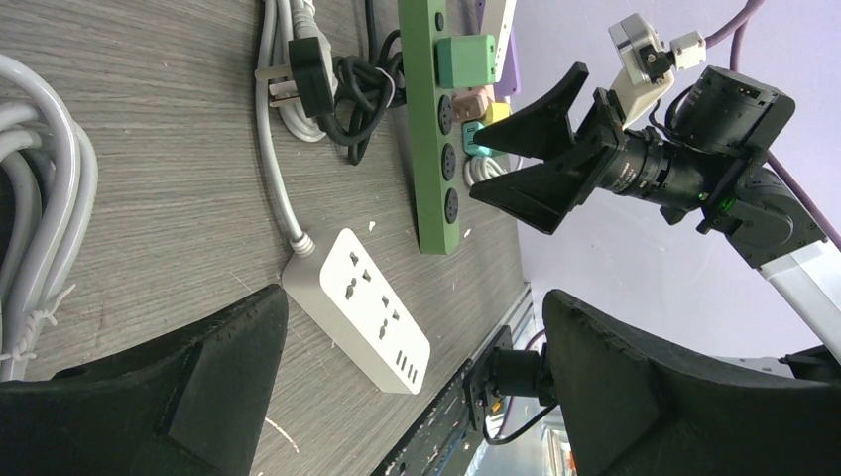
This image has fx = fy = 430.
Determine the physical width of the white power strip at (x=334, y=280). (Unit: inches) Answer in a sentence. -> Edge to edge, the white power strip at (x=334, y=280) spans 2.2 inches.
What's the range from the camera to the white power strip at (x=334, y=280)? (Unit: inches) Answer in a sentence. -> The depth at the white power strip at (x=334, y=280) is 10.5 inches.
